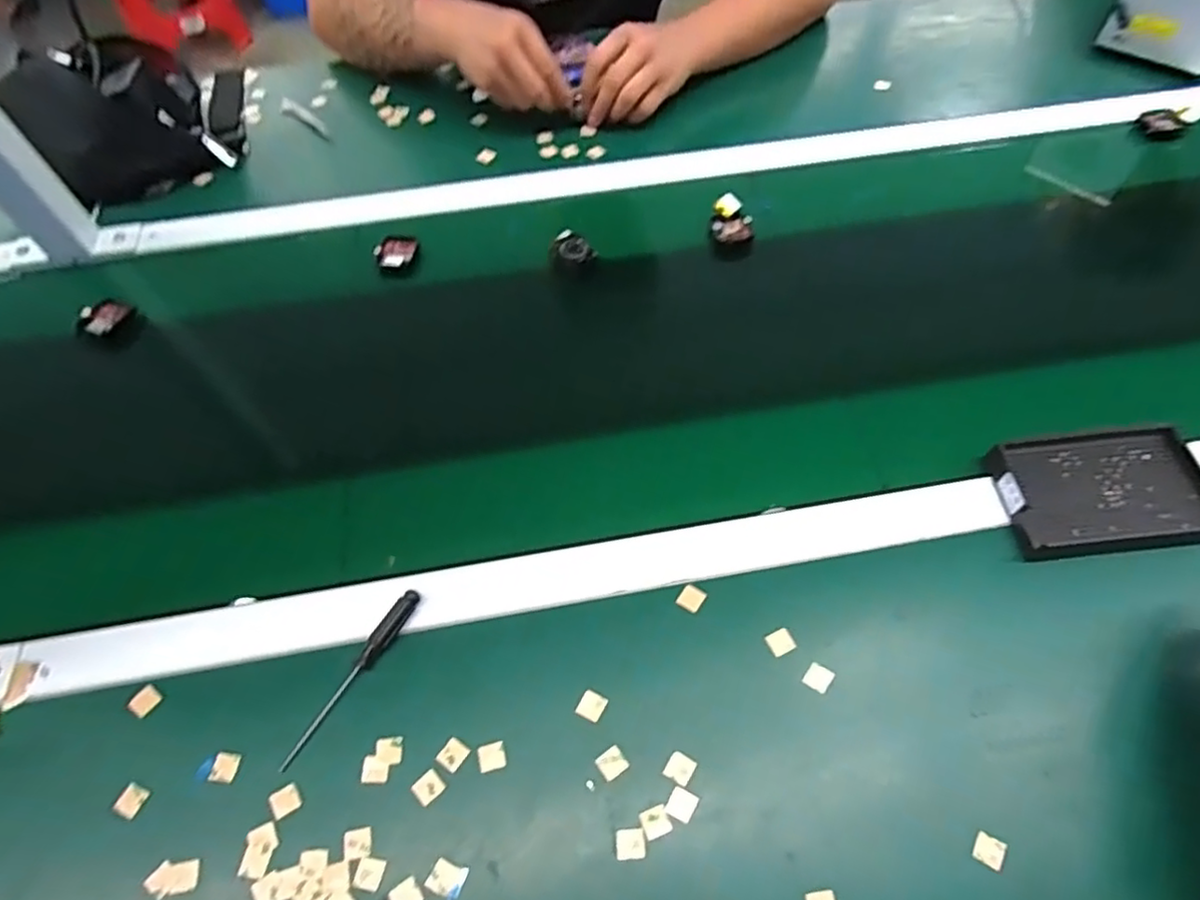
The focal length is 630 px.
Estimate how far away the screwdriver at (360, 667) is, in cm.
41.2
